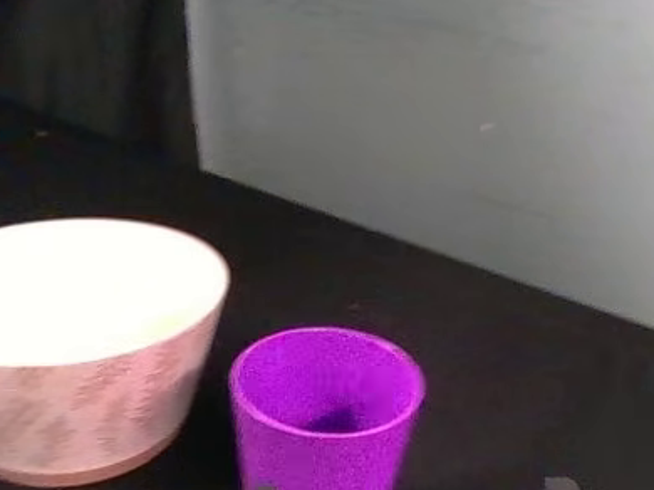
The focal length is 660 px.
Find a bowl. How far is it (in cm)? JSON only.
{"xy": [54, 338], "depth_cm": 33.5}
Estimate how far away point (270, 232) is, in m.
0.54
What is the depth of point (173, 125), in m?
0.94
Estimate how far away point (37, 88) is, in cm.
91.4
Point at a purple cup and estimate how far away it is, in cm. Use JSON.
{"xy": [326, 400], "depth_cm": 27.1}
